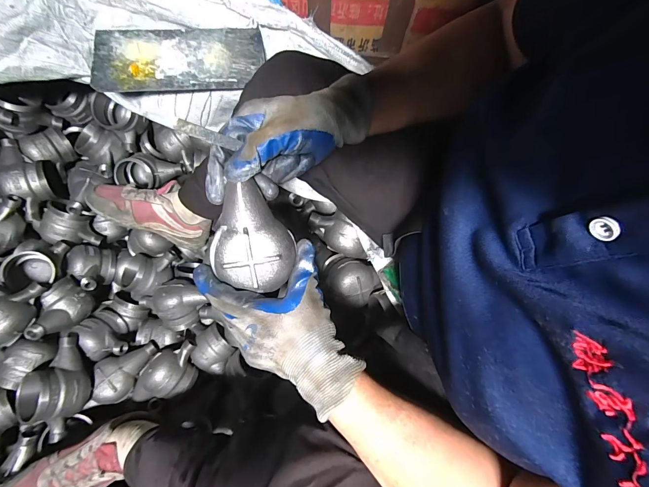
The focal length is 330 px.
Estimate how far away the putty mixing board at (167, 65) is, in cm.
47.3
